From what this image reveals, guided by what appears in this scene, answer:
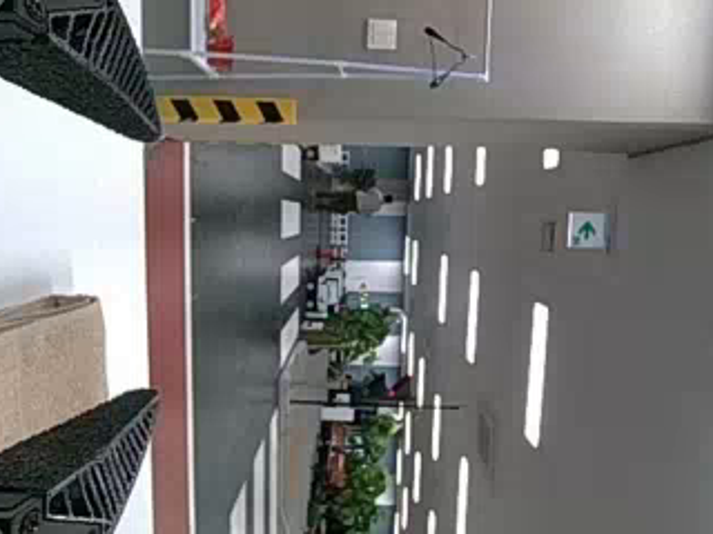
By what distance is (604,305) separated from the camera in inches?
123.91

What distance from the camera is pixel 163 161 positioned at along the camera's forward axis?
2743 mm

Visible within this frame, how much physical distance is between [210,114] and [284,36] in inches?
18.26

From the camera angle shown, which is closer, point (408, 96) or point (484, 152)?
point (408, 96)

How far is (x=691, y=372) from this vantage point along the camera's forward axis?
231.2 cm

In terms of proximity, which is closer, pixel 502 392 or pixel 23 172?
pixel 23 172

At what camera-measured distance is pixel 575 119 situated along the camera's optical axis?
2064 mm

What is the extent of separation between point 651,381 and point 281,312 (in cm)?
501.9

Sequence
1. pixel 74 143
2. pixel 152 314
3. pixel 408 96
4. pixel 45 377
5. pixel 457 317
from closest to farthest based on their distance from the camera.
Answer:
pixel 45 377, pixel 74 143, pixel 408 96, pixel 152 314, pixel 457 317

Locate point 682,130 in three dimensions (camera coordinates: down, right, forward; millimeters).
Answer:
(-611, 1453, 2139)

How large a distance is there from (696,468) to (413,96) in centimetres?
216.7

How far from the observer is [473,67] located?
2045 mm

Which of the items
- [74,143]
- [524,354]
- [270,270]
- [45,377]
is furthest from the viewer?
[270,270]

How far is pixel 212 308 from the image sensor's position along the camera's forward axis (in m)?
3.736

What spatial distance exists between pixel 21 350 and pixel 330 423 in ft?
44.838

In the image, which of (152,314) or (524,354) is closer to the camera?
(152,314)

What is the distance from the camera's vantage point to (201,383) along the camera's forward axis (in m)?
3.537

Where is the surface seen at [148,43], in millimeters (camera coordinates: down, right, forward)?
(-962, -894, 2042)

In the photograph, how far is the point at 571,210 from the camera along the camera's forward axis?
3689 millimetres

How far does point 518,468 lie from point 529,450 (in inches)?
14.83

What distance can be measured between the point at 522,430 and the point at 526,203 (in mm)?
2201

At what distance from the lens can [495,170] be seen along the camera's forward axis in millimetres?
5821

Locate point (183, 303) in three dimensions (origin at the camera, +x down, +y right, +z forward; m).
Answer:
(0.240, -1.129, 3.140)
